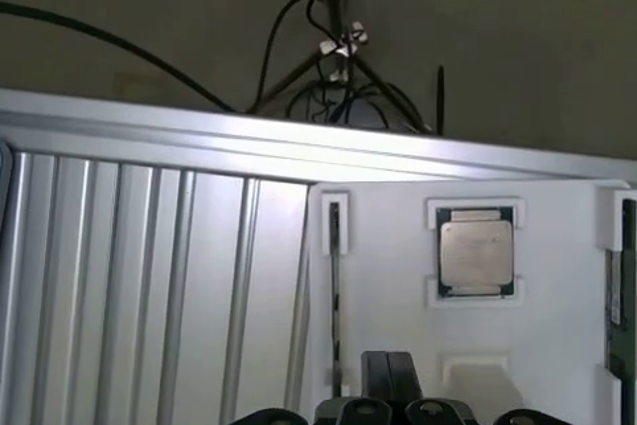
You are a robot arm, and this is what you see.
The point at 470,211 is 1.8 cm above the table.
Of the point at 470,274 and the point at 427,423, the point at 427,423 is higher.
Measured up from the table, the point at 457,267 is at 2.0 cm.
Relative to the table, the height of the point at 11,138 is 0.0 cm.
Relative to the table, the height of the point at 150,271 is 0.0 cm.
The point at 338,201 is 3.0 cm above the table.
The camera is 31.9 cm above the table.
